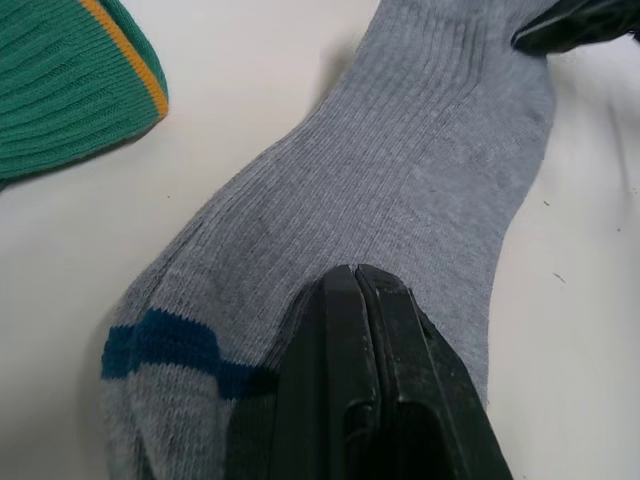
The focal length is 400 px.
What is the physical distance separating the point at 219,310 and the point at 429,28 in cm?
12.6

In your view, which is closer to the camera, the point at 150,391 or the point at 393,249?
the point at 150,391

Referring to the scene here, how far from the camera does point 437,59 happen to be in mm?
140

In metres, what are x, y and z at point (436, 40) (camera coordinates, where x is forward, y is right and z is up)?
(0.142, 0.043, 0.072)

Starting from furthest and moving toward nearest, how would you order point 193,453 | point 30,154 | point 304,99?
point 304,99 > point 30,154 > point 193,453

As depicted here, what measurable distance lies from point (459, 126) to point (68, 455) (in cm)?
14.0

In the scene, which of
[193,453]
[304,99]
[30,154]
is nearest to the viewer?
[193,453]

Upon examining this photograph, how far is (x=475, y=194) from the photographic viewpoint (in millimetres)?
132

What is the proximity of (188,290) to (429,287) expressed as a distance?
0.213 ft

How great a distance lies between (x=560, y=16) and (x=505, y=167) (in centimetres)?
7.8

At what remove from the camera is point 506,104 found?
0.150 meters

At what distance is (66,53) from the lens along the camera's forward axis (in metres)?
0.102

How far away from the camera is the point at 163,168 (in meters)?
0.111

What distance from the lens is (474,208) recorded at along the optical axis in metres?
0.129

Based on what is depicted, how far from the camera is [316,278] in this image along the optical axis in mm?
98

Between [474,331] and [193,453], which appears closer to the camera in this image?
[193,453]

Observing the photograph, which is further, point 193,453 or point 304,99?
point 304,99

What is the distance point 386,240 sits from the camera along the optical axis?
0.364ft

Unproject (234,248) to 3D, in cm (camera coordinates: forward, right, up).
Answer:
(9.2, -2.0, -0.2)

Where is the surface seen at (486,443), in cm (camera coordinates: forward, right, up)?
(5.4, 2.3, -2.8)

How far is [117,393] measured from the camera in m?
0.065
